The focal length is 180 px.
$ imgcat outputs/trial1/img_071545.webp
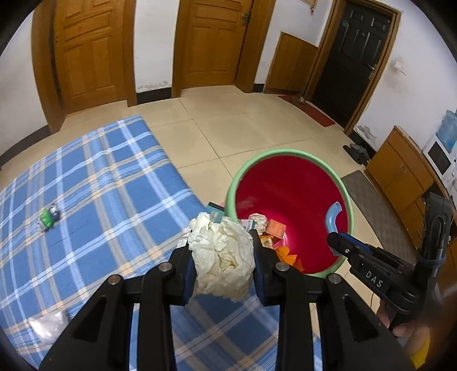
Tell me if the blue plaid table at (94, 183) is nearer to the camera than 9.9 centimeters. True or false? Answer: false
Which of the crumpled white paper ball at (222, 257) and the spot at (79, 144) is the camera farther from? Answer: Of the crumpled white paper ball at (222, 257) and the spot at (79, 144), the more distant from the viewpoint is the spot at (79, 144).
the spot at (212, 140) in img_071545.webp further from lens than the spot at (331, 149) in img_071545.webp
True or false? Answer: false
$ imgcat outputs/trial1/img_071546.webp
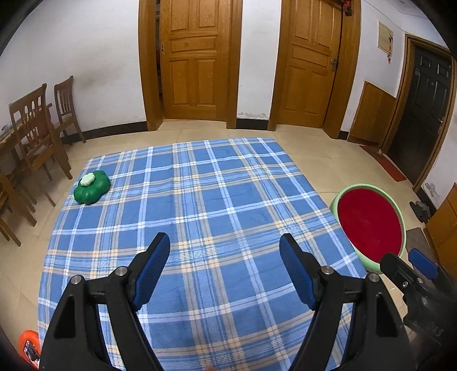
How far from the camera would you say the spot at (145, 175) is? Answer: The estimated depth of the spot at (145, 175) from the camera is 35.9 centimeters.
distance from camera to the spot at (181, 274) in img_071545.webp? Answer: The picture puts the spot at (181, 274) in img_071545.webp at a depth of 7.3 centimeters.
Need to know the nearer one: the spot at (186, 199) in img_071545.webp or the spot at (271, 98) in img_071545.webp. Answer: Between the spot at (186, 199) in img_071545.webp and the spot at (271, 98) in img_071545.webp, the one more in the foreground is the spot at (186, 199) in img_071545.webp.
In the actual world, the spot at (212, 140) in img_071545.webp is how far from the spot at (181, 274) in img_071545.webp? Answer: A straight line from the spot at (212, 140) in img_071545.webp to the spot at (181, 274) in img_071545.webp would be 119.8 centimeters long.
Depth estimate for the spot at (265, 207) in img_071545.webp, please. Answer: From where the picture was taken, the spot at (265, 207) in img_071545.webp is about 47.9 centimeters away.
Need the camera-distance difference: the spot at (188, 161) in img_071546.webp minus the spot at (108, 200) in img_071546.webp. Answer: The depth offset of the spot at (188, 161) in img_071546.webp relative to the spot at (108, 200) in img_071546.webp is 9.8 centimeters.
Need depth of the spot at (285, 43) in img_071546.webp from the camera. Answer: The spot at (285, 43) in img_071546.webp sits 118.1 centimeters from the camera.
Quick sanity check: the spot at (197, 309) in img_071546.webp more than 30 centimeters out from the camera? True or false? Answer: false
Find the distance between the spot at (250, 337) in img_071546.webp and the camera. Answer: Measured from the camera, the spot at (250, 337) in img_071546.webp is 14.9 centimeters away.
